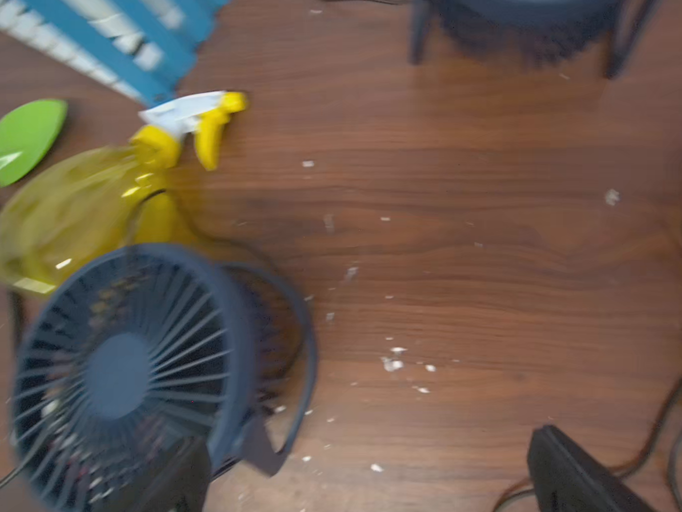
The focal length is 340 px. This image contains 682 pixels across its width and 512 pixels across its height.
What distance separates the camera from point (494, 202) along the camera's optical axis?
0.774ft

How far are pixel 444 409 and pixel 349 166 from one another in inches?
7.12

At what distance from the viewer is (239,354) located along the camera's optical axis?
6.26 inches

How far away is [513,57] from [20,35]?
1.645ft

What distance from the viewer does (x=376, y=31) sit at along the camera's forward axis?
0.927 feet

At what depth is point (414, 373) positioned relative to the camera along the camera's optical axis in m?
0.23

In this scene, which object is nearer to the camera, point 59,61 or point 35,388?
point 35,388

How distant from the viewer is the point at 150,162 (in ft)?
0.88

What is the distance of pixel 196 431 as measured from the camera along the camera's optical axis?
0.15m

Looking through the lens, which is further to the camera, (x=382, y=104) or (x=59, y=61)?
(x=59, y=61)

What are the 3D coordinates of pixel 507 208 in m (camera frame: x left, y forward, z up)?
(-0.119, 0.233, 0.032)

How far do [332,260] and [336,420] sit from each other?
0.355 feet

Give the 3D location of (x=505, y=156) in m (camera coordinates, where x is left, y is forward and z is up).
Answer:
(-0.121, 0.239, 0.068)

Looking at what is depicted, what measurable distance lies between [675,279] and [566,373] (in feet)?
0.29

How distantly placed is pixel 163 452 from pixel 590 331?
240 mm

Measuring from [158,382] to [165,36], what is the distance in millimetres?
273

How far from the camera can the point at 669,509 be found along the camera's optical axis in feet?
0.60

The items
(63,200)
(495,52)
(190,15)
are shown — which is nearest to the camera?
(63,200)

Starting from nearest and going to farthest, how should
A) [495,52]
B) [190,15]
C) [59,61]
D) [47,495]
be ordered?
[47,495] → [495,52] → [190,15] → [59,61]

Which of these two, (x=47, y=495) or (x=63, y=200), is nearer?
(x=47, y=495)

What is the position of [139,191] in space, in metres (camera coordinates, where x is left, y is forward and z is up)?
(0.147, 0.254, 0.044)

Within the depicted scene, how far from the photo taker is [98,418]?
16.1cm

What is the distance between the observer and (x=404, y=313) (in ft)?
0.79
